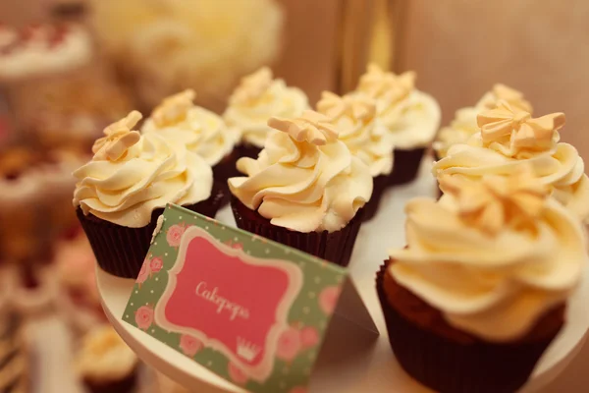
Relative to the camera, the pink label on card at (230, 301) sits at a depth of 31 centimeters.
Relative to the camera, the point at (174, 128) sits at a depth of 43 centimeters.
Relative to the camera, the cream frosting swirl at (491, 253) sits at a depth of 28 centimeters.
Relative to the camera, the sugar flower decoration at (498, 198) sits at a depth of 29 centimeters.
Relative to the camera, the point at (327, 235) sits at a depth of 36 centimeters.
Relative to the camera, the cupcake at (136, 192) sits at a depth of 36 centimeters.
